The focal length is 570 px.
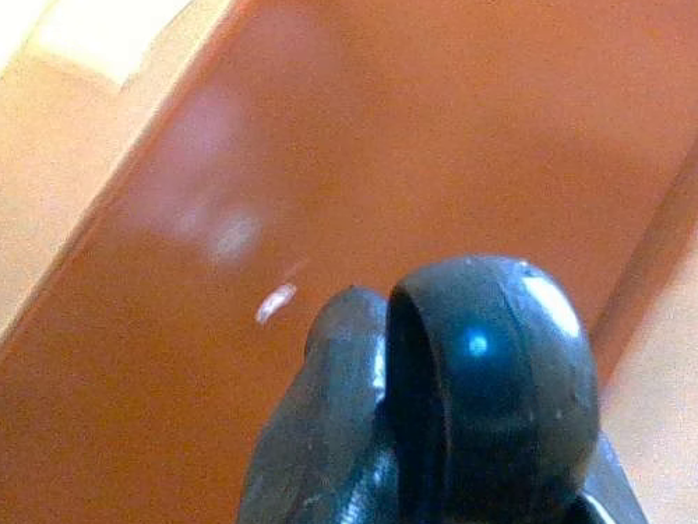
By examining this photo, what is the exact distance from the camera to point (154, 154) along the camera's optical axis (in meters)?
0.947

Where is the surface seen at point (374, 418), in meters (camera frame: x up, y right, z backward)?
(-0.017, 0.003, -0.061)

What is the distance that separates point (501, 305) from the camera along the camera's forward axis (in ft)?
0.186

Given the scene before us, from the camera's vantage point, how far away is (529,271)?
0.065m

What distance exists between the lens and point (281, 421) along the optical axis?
0.066 metres

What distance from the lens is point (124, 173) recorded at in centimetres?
95.4

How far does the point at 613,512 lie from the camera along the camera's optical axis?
0.192 ft

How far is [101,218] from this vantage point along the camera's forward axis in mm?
939

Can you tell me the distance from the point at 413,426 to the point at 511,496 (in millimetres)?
12

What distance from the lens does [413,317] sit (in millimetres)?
60

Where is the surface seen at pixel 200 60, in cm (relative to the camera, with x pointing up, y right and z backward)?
(33.5, -24.7, -96.9)

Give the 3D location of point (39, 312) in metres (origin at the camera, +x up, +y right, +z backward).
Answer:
(-0.080, -0.490, -0.922)

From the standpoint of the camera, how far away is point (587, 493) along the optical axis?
2.31 inches
